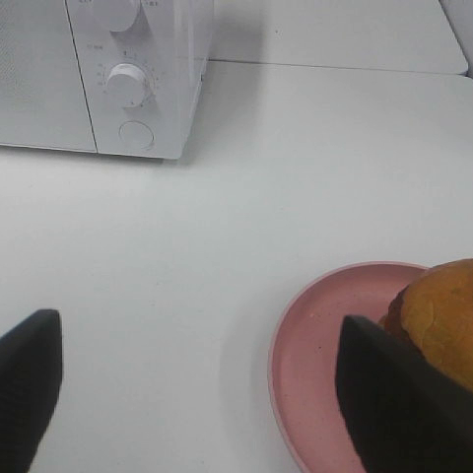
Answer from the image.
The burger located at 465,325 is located 8 inches from the end effector's fingertips.
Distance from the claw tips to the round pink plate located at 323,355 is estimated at 11 inches.
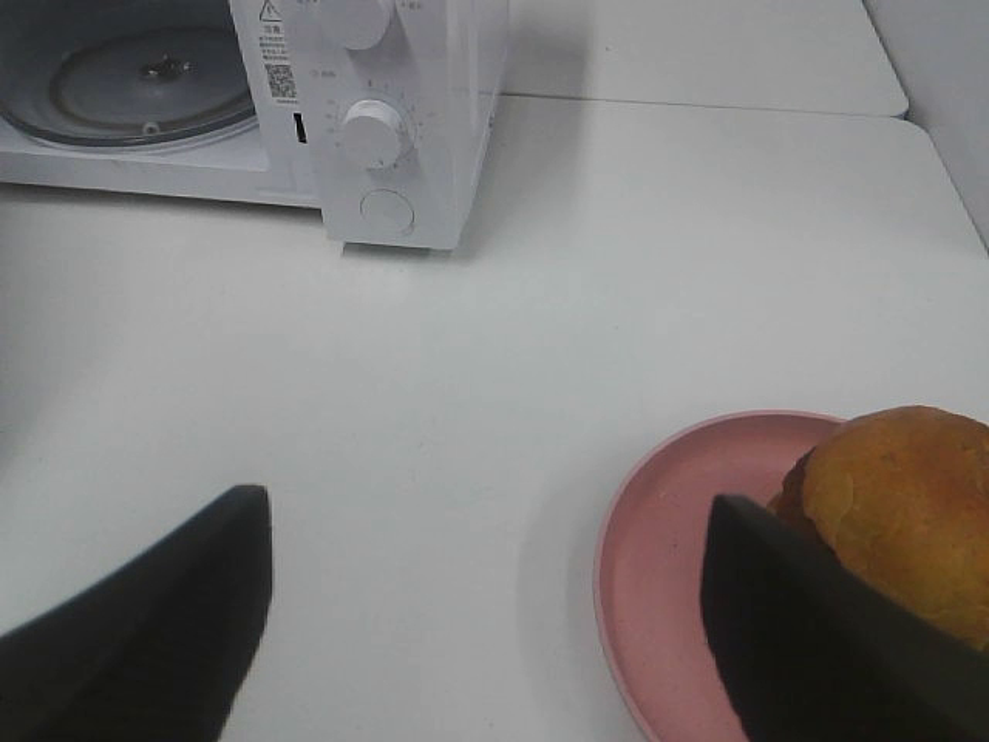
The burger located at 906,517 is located 8 inches from the end effector's fingertips.
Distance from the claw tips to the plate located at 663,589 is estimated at 10 inches.
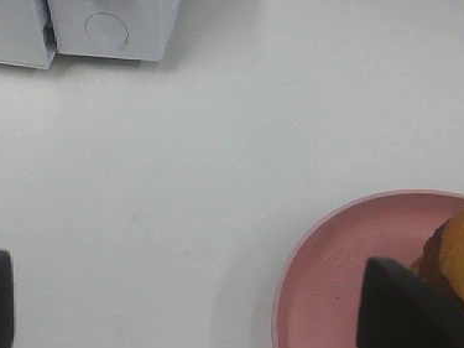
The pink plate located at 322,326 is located 10 inches from the end effector's fingertips.
